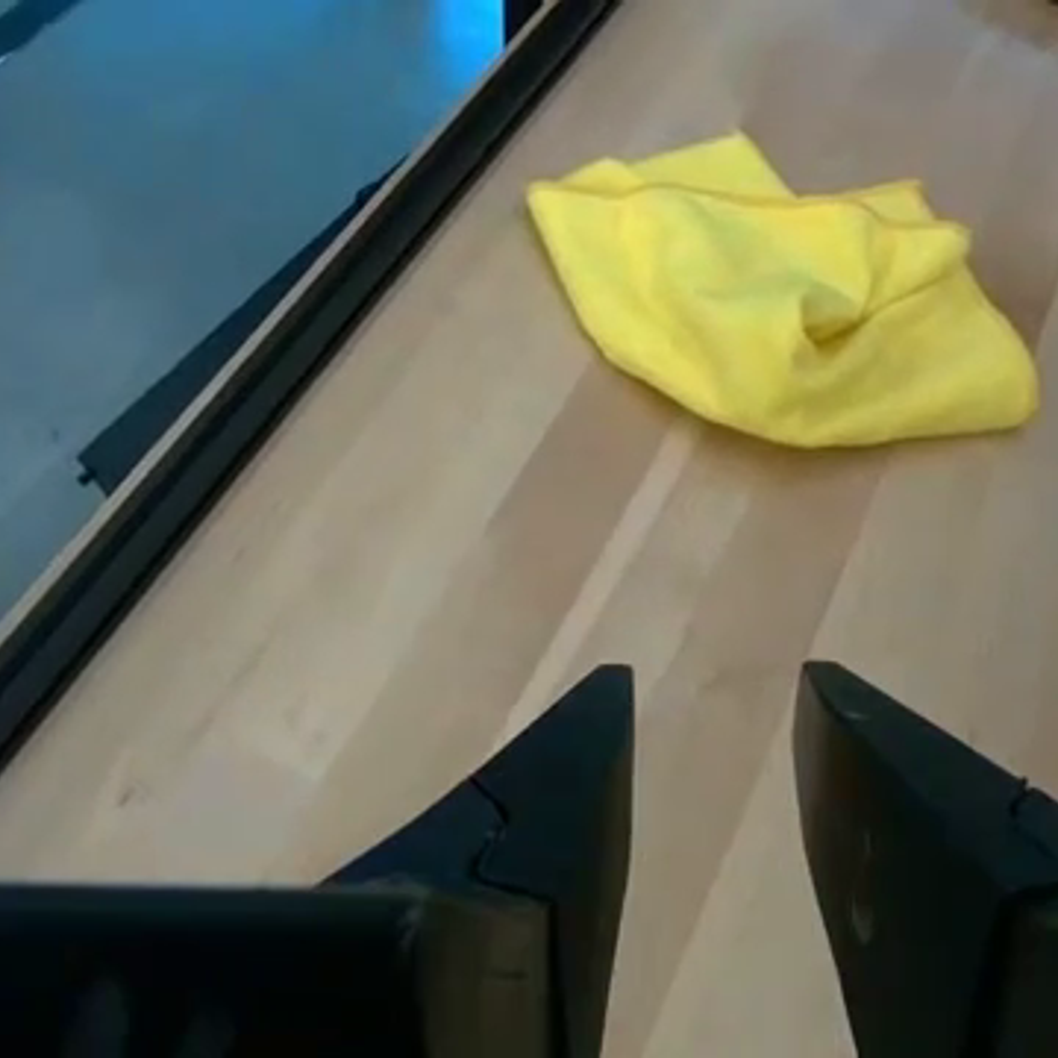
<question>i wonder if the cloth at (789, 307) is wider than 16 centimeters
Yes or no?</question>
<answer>Yes</answer>
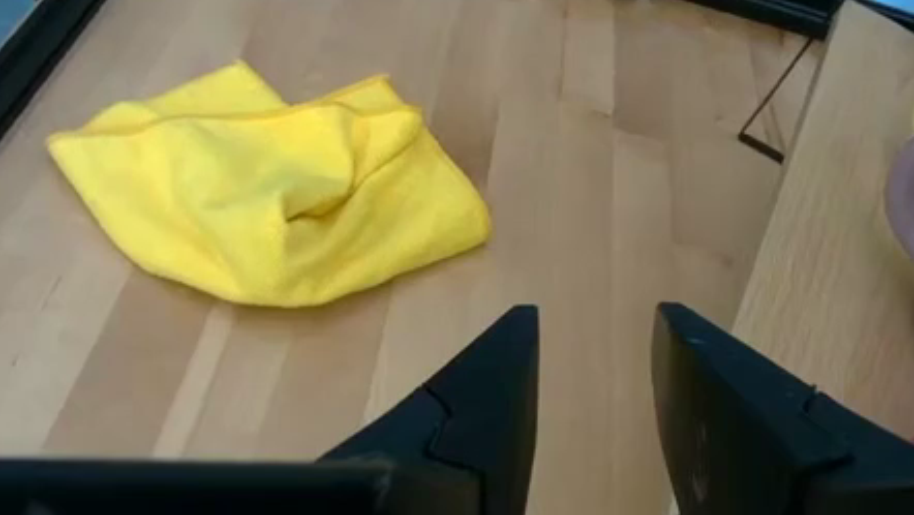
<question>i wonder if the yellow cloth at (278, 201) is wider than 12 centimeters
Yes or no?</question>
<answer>Yes</answer>
